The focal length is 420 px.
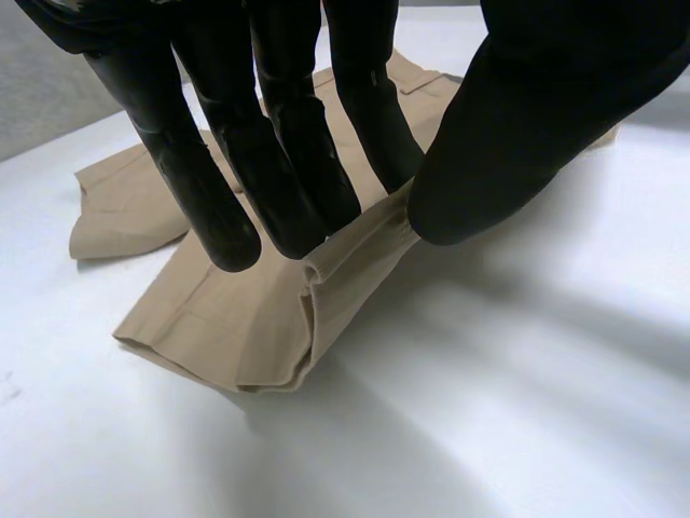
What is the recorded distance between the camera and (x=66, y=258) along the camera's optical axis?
1.308 ft

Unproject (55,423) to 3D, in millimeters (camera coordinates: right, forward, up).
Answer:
(-174, 251, -96)

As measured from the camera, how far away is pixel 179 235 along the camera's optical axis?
0.383m

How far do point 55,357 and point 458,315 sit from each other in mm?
276

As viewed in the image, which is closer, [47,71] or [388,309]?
[388,309]

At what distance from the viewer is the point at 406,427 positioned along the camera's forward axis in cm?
20.6

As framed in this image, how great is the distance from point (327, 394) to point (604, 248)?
19.3 cm

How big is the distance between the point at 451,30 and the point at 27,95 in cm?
69.4

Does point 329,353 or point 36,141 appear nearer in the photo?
point 329,353

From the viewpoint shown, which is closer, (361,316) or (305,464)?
(305,464)

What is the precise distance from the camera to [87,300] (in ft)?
1.110

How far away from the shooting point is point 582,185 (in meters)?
0.313

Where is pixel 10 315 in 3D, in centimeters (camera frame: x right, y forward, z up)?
(-27.5, 34.3, -4.3)

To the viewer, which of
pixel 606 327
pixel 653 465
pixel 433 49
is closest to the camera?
pixel 653 465

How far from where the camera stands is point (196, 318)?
0.290 m

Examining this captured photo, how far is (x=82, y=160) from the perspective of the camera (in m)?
0.615

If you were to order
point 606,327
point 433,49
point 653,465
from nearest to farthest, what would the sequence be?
point 653,465
point 606,327
point 433,49

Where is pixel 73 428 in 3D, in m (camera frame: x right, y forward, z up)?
(-0.160, 0.246, -0.098)

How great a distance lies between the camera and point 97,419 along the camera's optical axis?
0.248m

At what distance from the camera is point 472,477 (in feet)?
0.605

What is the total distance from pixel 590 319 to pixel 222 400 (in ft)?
0.686

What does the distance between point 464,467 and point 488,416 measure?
2.8 cm

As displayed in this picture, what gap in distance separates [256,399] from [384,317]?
8.8 cm
